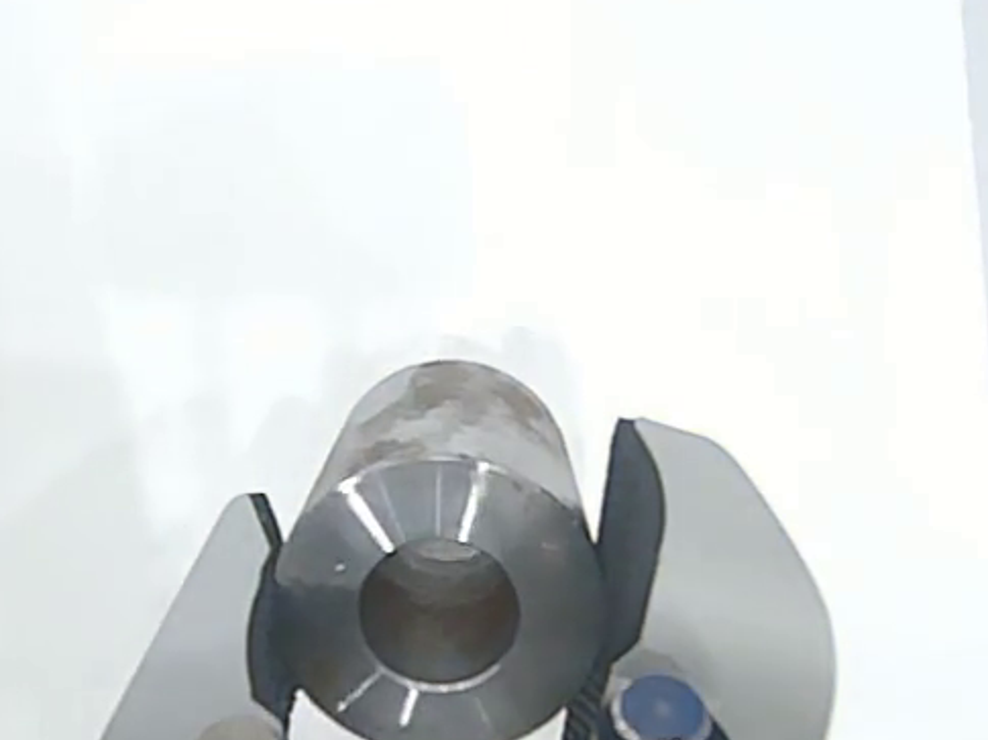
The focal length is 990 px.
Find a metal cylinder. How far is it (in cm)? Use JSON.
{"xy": [436, 569], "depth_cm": 10.6}
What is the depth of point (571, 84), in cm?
17.6
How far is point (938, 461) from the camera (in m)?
0.18
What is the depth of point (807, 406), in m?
0.18
